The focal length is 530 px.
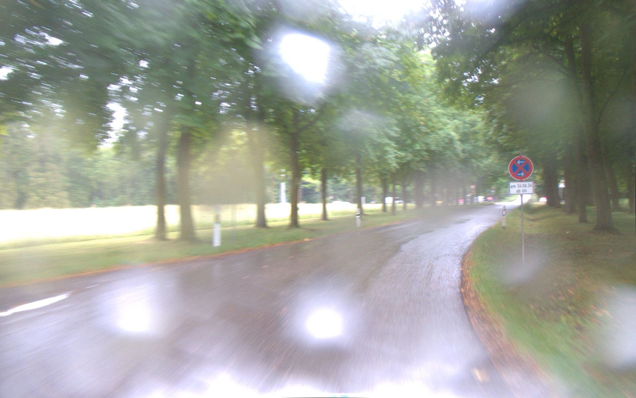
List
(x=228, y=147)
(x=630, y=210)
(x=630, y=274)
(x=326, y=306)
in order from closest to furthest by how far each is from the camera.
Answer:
(x=326, y=306) < (x=630, y=274) < (x=228, y=147) < (x=630, y=210)

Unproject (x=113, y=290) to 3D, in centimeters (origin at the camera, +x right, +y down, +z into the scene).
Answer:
(-324, 139, 826)

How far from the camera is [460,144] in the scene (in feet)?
193

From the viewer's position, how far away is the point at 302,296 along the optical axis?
8.00 metres

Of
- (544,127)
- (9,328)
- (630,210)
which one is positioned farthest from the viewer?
(630,210)

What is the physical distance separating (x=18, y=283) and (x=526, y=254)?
561 inches

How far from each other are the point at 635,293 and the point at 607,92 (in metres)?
16.2

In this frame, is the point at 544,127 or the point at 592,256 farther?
the point at 544,127

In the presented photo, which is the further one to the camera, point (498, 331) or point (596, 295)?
point (596, 295)

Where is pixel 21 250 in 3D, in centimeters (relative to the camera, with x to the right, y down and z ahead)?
(-1242, 214, 2201)

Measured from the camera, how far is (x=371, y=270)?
10.7 m

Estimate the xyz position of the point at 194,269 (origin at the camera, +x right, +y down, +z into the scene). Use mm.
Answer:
(-2554, 1402, 10640)

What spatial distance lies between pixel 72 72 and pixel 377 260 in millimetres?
11783

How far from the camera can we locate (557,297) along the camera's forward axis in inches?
383

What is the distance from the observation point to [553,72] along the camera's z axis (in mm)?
22968

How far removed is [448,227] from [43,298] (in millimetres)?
18977

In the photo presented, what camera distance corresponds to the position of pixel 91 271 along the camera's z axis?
10305 millimetres

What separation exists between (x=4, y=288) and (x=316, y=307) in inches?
208

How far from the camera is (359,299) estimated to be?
786 cm

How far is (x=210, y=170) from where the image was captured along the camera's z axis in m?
35.9

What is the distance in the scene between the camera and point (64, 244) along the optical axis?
2512 cm

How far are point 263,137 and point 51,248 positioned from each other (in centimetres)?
1391

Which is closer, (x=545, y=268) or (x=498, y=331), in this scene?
(x=498, y=331)
